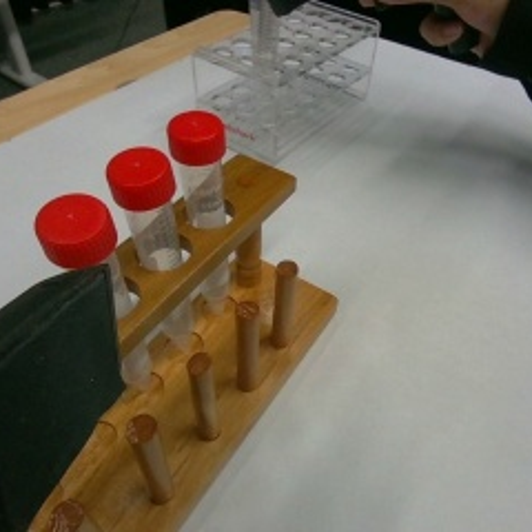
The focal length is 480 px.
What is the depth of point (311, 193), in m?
0.367
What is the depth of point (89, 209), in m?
0.140
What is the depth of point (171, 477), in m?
0.201
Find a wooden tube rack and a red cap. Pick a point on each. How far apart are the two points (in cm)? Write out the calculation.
Wooden tube rack: pixel (103, 484), depth ≈ 19.7 cm
Red cap: pixel (76, 233), depth ≈ 13.5 cm
Gap in the image plane ≈ 10.1 cm
Depth gap = 19.7 − 13.5 = 6.2 cm
Distance = √(gap in the image plane² + depth gap²) = √(10.1² + 6.2²) = 11.9 cm
